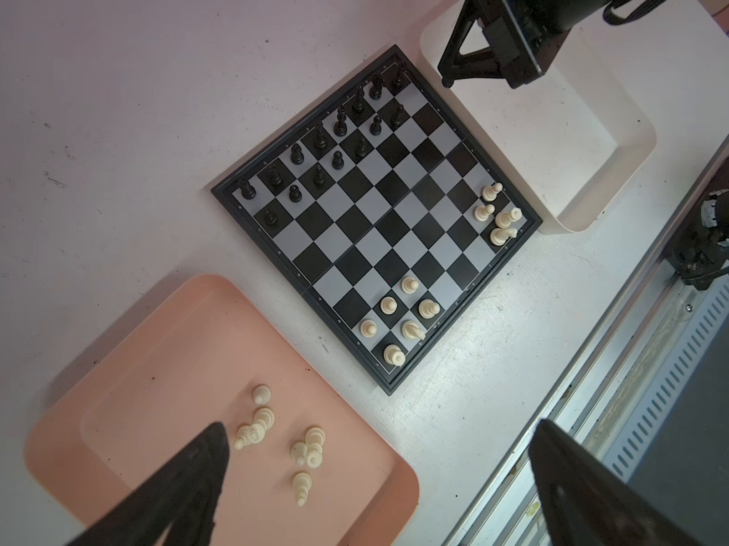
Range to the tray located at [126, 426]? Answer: 0.28 meters
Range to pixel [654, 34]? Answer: 0.42 meters
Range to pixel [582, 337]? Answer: 0.35 meters
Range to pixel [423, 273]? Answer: 0.31 meters
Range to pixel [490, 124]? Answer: 0.36 meters
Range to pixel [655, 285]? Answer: 0.37 meters
